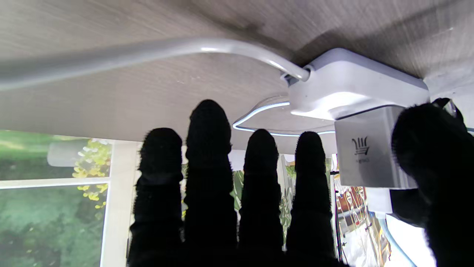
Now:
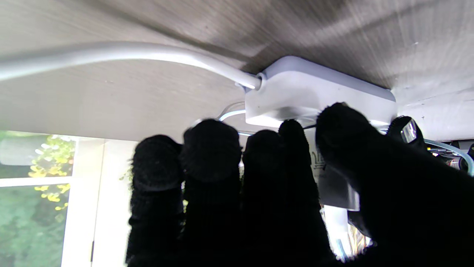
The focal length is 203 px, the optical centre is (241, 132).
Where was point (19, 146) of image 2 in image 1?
[65, 149]
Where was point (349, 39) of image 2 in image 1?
[389, 30]
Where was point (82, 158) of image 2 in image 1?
[118, 160]
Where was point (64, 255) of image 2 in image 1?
[103, 251]
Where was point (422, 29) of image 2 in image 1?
[457, 16]
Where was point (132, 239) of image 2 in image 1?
on the gripper
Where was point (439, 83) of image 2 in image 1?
[471, 69]
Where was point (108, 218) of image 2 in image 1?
hidden
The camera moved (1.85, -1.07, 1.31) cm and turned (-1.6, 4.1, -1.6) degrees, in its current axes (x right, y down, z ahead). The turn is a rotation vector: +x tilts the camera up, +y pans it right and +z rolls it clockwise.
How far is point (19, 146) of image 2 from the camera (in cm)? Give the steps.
Match in image 1: (65, 149)
Lens distortion: too large to triangulate
Depth ≈ 31.9 cm
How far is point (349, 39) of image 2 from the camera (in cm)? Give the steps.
Match in image 1: (389, 30)
Lens distortion: small
With the camera's turn undone = (389, 30) rotated by (1.6, -4.1, 1.6) degrees = (372, 32)
Shift in x = 372 - 349 = 23 px
Pixels from centre = 372 - 241 = 131 px
Depth = (focal length * move right - pixels from centre * move ahead) / shift = (203 * 1.85 - 131 * 1.31) / 23 = (375.55 - 171.61) / 23 = 203.94 / 23 = 8.9 cm
